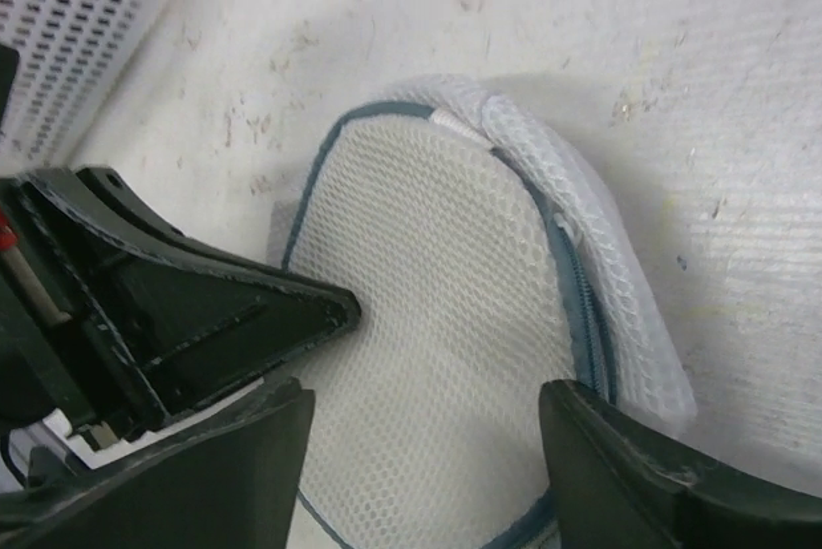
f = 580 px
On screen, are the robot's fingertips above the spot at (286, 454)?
Yes.
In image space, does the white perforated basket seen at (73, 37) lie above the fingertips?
Yes.
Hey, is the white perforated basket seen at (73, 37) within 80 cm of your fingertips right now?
Yes.
